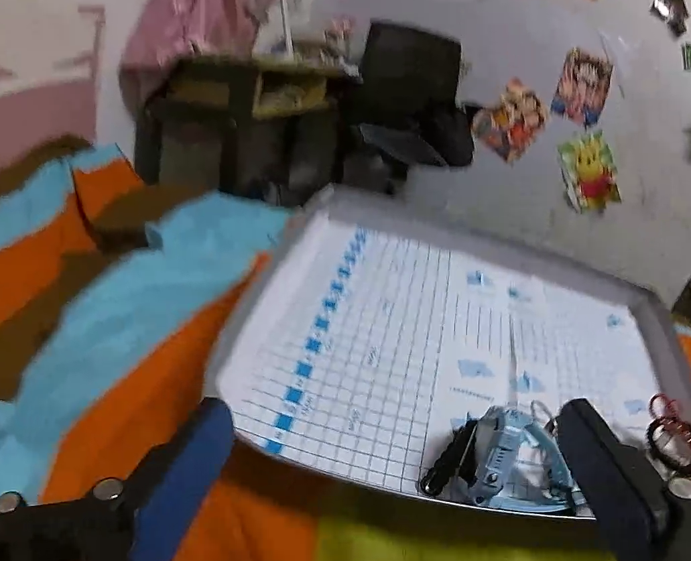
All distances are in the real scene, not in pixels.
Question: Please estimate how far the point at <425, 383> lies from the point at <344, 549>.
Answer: roughly 11.8 centimetres

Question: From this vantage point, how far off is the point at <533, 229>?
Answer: roughly 196.3 centimetres

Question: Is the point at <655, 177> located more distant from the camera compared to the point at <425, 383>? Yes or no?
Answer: yes

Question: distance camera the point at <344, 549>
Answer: roughly 18.8 centimetres

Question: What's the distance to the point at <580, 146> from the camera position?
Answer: roughly 171.9 centimetres

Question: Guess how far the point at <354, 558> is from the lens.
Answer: roughly 18.4 centimetres

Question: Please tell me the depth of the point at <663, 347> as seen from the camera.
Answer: roughly 29.1 centimetres

